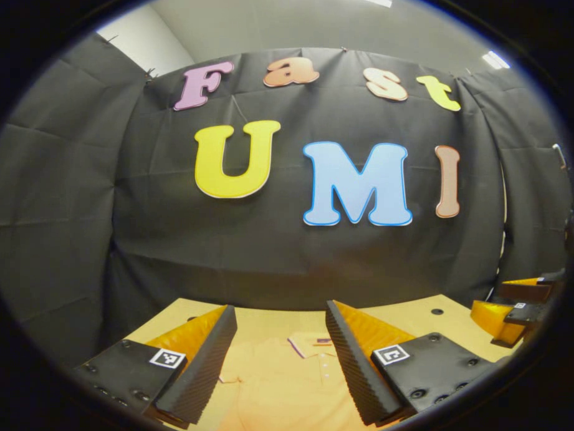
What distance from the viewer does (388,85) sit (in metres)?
0.680

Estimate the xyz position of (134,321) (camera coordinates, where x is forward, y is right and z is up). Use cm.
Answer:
(72.2, -85.6, -67.9)

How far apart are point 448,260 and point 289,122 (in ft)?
3.247

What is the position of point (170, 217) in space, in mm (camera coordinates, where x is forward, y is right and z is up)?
(733, -486, -10)

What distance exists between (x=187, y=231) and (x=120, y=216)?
0.443 metres

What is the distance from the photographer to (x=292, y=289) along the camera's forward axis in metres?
0.686

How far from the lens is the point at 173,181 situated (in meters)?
0.745

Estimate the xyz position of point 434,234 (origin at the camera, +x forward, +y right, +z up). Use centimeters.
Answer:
(67.6, 63.0, -8.9)

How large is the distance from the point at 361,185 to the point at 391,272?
402mm

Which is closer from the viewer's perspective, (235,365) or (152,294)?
(235,365)

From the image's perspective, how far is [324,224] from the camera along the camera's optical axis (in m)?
0.692

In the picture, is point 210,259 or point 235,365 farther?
point 210,259

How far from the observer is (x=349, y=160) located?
68.9cm

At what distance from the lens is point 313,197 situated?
70.0 cm

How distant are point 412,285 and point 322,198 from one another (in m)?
0.573

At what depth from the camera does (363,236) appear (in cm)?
68.6

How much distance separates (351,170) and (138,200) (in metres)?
0.940

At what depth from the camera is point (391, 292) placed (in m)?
0.678

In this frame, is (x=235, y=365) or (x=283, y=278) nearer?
(x=235, y=365)

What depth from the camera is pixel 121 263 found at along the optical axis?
2.391ft

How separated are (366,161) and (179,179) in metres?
0.759
